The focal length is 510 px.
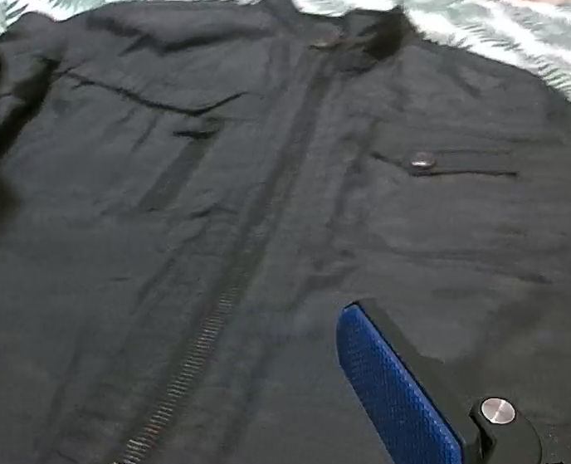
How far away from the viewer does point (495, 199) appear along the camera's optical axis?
0.311m

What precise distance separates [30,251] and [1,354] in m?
0.068

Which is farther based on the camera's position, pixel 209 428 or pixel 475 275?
pixel 475 275

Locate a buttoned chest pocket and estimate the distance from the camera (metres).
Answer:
[439, 165], 0.338 metres

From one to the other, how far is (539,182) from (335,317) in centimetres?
18.9

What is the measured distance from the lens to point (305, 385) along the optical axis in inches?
7.99

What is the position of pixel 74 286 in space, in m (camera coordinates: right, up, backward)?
(-0.097, -0.028, -0.225)

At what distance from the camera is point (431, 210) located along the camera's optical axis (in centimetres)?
30.2

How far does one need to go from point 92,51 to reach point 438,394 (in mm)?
410

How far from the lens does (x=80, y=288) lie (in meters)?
0.226

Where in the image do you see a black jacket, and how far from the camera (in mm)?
(223, 198), 295 mm

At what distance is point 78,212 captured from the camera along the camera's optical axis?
0.266 meters

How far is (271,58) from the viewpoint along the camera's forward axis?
1.408 feet

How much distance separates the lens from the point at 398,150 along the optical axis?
1.146 feet

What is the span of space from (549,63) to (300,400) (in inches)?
20.32

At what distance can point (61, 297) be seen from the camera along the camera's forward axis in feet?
0.717

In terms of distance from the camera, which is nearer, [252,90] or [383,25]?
[252,90]

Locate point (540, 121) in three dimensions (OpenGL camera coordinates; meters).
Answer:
(0.218, 0.078, -0.381)

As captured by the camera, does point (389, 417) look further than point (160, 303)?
No

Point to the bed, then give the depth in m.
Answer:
[555, 32], 0.616 m
